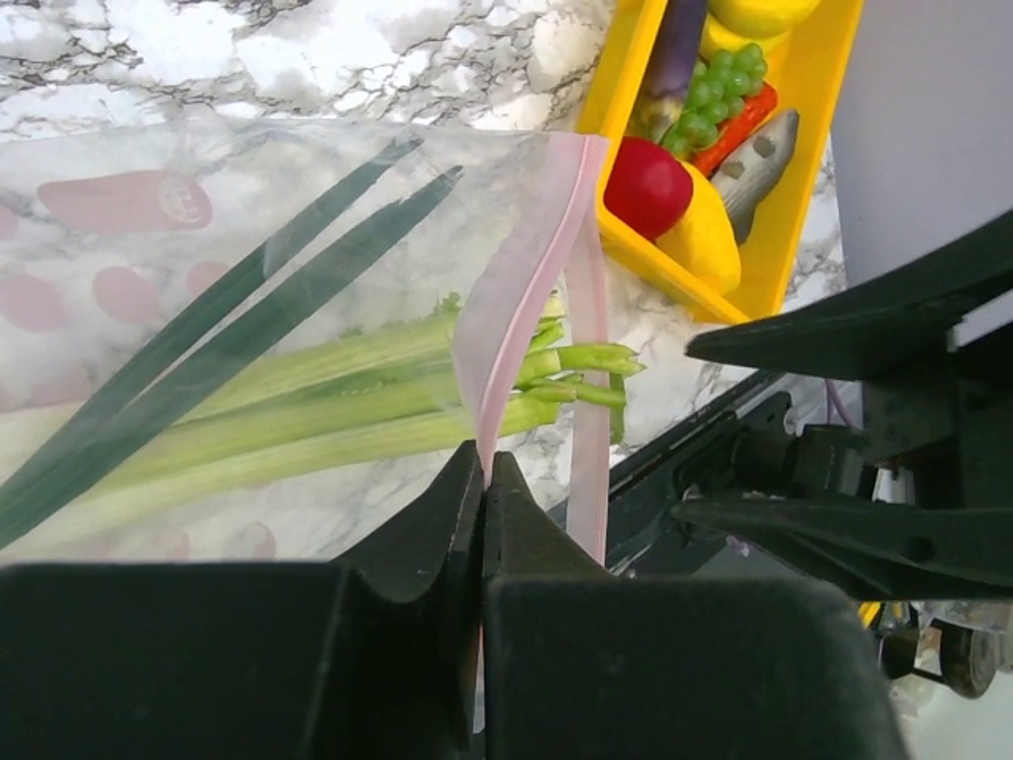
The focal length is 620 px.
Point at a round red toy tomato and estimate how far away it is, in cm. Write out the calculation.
Pixel: (649, 190)
Opposite edges: (629, 225), (666, 150)
Size in pixels = √((666 − 629)² + (225 − 150)²) = 84 px
Actual size ≈ 5.5 cm
Depth = focal length × actual size ÷ size in pixels = 620 × 5.5 ÷ 84 = 40.6 cm
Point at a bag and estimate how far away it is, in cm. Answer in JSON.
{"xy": [287, 309], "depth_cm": 34.8}
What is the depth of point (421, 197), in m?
0.40
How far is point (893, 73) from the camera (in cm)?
65.2
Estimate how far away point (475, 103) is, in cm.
42.0
